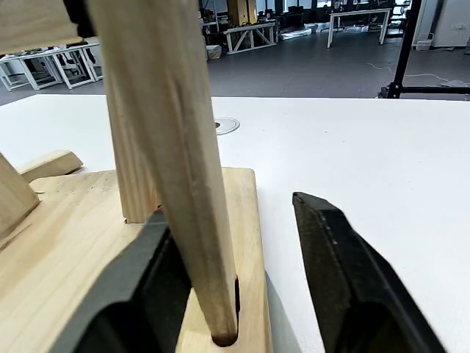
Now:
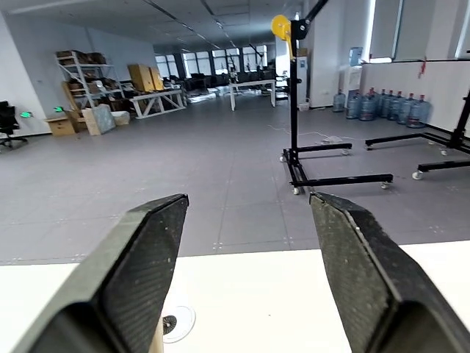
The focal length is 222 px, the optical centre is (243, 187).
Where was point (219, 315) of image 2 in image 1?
[267, 126]
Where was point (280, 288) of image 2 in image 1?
[350, 115]
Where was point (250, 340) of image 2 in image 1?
[297, 142]
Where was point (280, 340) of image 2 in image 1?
[337, 145]
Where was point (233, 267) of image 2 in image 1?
[293, 102]
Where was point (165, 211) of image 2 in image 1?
on the gripper
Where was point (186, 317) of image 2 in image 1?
[230, 124]
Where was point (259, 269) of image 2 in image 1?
[326, 105]
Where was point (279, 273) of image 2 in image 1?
[353, 107]
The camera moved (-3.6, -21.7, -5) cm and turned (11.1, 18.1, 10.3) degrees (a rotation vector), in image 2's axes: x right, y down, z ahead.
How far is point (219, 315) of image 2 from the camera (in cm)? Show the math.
Match in image 1: (267, 126)
Lens distortion: small
With the camera's turn undone = (267, 126) rotated by (-11.1, -18.1, -10.3) degrees = (189, 173)
Disparity in y = 173 - 315 = -142 px
Pixels from centre = 173 - 187 = -14 px
Depth = (focal length * move down - pixels from centre * move ahead) / disparity = (222 * (-21.7) - (-14) * (-5)) / (-142) = (-4817.4 - 70) / (-142) = -4887.4 / (-142) = 34.4 cm
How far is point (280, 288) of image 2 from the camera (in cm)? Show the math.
Match in image 1: (350, 115)
Lens distortion: small
With the camera's turn undone = (350, 115) rotated by (-11.1, -18.1, -10.3) degrees = (261, 155)
Disparity in y = 155 - 288 = -133 px
Pixels from centre = 155 - 187 = -32 px
Depth = (focal length * move down - pixels from centre * move ahead) / disparity = (222 * (-21.7) - (-32) * (-5)) / (-133) = (-4817.4 - 160) / (-133) = -4977.4 / (-133) = 37.4 cm
